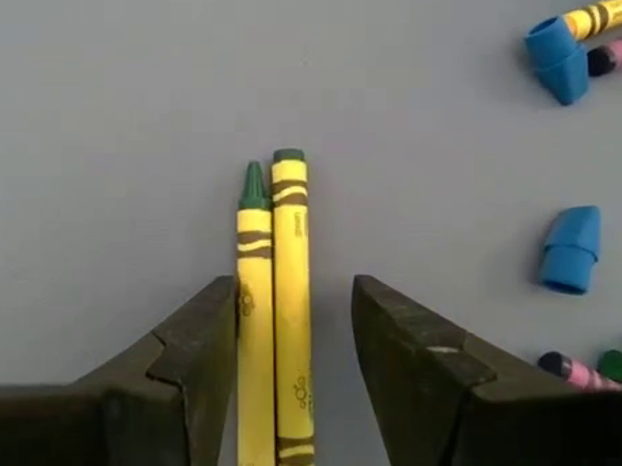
**Always grabbing the leftmost remaining item in view, which of the blue cap @ (572, 246) or the yellow crayon @ (288, 169) gets picked second?**
the blue cap

**If the yellow crayon @ (288, 169) tows the blue cap @ (572, 246) behind it, which way is the pair heading in the image, left or right?**
left

